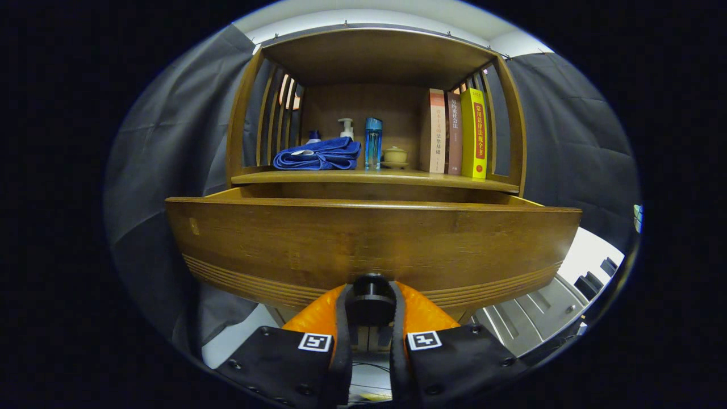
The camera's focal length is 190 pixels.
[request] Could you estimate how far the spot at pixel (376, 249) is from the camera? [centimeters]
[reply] 15.0
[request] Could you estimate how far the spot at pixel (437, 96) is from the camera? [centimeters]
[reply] 39.2
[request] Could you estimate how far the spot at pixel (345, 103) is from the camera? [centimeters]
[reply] 56.0
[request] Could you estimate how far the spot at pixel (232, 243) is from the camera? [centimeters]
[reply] 14.0
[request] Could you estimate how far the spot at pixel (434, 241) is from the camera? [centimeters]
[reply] 14.7
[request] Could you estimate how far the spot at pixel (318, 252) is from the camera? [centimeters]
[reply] 15.1
